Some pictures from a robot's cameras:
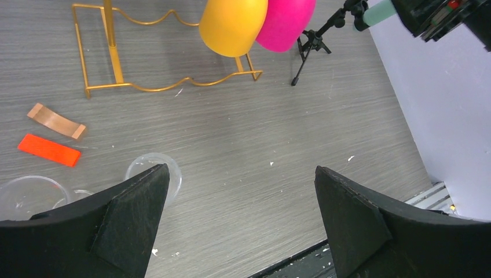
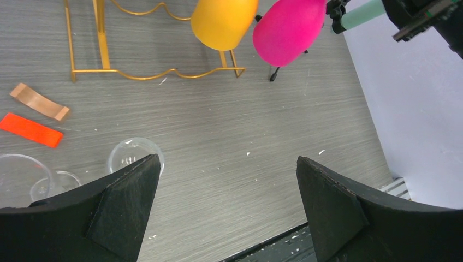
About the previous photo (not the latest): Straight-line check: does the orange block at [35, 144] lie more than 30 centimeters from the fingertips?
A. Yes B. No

A. Yes

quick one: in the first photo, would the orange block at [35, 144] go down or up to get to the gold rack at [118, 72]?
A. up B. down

A. up

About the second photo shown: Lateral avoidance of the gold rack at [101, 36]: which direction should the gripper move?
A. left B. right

B. right

